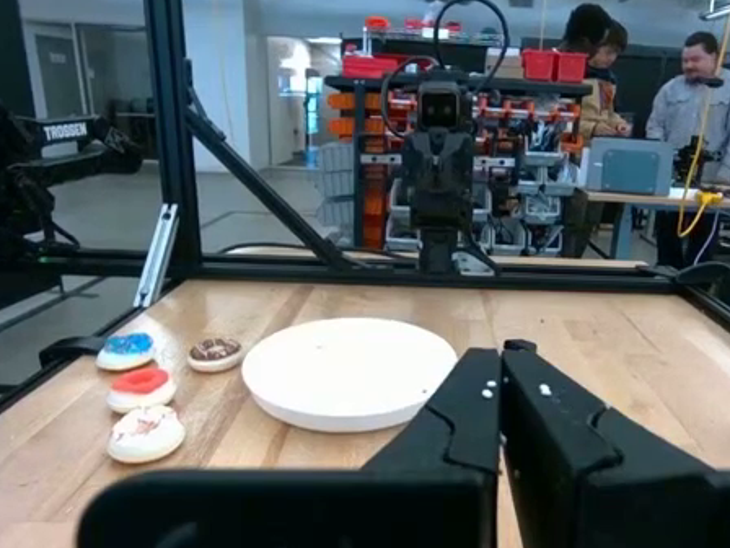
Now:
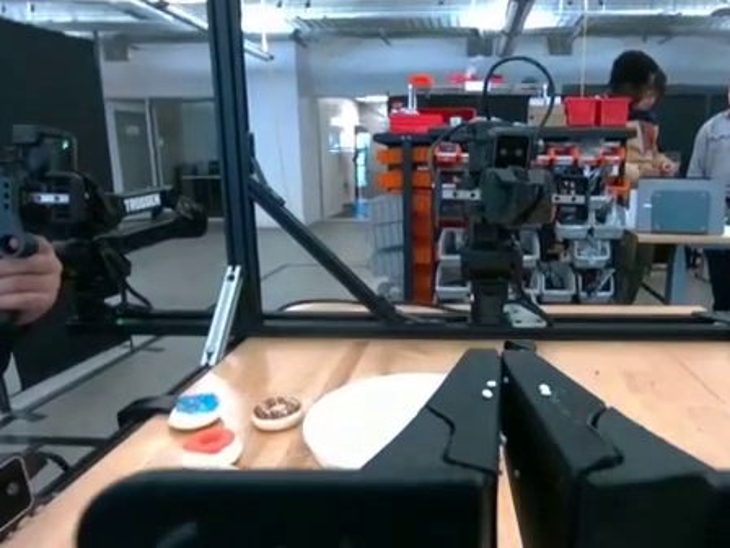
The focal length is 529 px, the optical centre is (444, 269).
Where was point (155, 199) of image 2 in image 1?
[81, 129]
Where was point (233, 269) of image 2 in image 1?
[169, 208]
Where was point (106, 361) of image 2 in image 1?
[33, 307]
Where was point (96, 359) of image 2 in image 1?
[23, 304]
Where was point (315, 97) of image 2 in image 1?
[263, 35]
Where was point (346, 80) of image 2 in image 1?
[297, 19]
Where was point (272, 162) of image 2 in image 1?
[216, 104]
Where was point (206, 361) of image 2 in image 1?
[139, 302]
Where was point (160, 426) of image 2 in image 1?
[87, 366]
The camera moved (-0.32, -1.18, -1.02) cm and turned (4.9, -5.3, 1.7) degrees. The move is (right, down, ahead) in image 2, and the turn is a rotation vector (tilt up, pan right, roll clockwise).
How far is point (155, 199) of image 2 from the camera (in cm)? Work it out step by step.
Match in image 1: (81, 129)
Lens distortion: small
Without the rotation = (81, 129) rotated by (-4.9, 5.3, -1.7) degrees = (151, 192)
Disparity in y = 192 − 199 = -7 px, too small to triangulate
Depth ≈ 89.4 cm
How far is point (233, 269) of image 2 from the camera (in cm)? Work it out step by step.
Match in image 1: (169, 208)
Lens distortion: small
Without the rotation = (169, 208) rotated by (-4.9, 5.3, -1.7) degrees = (229, 262)
Disparity in y = 262 − 269 = -7 px, too small to triangulate
Depth ≈ 74.3 cm
